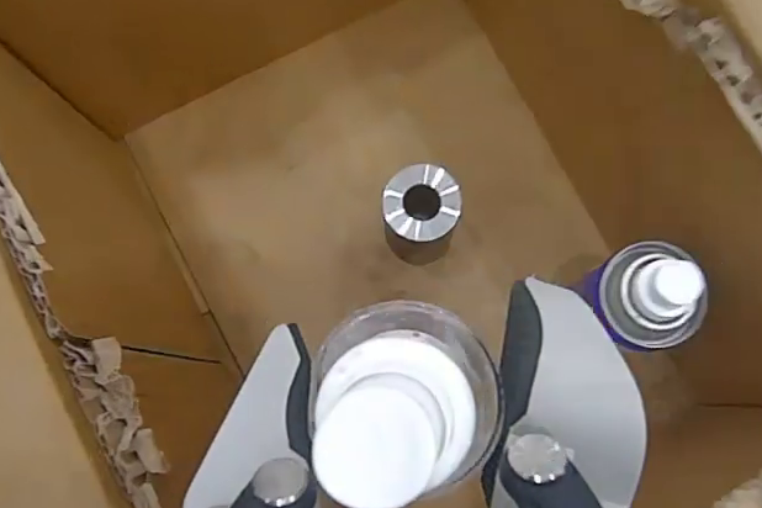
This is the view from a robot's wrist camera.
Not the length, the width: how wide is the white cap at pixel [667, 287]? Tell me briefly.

Around 26mm across.

